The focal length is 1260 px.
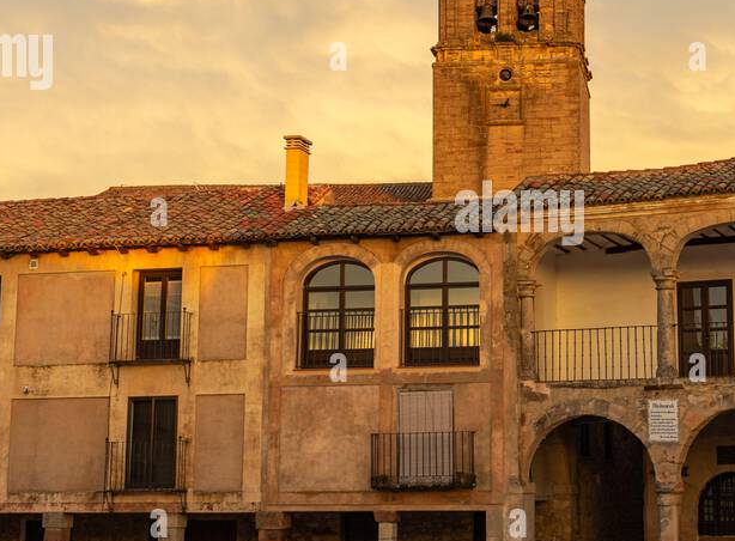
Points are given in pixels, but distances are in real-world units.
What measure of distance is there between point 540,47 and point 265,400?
11509mm

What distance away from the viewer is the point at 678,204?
23412 mm

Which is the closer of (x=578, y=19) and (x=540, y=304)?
(x=540, y=304)

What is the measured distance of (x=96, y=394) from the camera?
26611 millimetres

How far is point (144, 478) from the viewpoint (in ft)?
85.4

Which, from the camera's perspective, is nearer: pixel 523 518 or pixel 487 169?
pixel 523 518

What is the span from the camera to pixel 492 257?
24.8 m

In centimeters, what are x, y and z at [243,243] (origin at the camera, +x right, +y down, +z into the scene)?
(-249, -55, 2607)

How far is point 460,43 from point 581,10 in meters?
3.28

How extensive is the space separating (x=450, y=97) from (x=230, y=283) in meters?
8.17

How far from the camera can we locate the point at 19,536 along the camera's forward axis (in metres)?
29.6

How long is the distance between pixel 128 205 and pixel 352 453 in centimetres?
831

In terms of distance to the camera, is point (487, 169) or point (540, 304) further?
point (487, 169)

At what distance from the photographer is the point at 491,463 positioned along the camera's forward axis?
24095 millimetres

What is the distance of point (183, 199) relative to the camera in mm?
29402

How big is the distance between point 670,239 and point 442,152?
8816 millimetres

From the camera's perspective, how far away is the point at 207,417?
2587cm

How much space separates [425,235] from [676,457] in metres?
6.58

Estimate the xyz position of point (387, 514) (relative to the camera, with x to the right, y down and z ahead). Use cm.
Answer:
(39, 473, 2451)

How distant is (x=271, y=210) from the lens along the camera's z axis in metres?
27.6

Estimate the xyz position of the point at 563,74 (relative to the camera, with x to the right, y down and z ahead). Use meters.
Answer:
(4.78, -4.80, 30.45)
